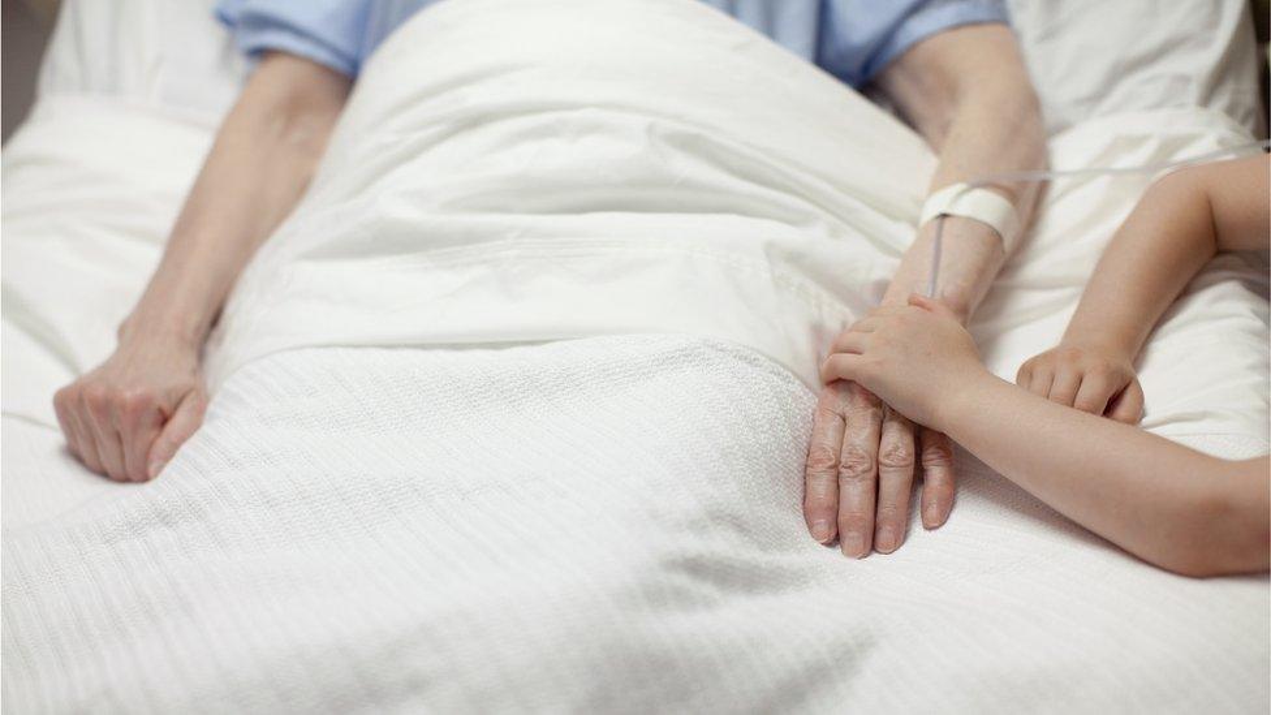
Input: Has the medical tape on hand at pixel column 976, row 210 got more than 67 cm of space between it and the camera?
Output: Yep.
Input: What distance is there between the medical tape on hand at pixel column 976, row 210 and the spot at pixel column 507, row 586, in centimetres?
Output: Approximately 53 cm.
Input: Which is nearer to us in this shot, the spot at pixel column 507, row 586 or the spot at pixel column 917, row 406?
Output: The spot at pixel column 507, row 586.
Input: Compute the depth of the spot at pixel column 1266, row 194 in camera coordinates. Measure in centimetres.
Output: Approximately 109 cm.
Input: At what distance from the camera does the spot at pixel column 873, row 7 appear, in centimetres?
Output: Approximately 136 cm.
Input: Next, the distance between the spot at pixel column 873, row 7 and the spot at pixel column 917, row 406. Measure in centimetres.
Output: Approximately 50 cm.
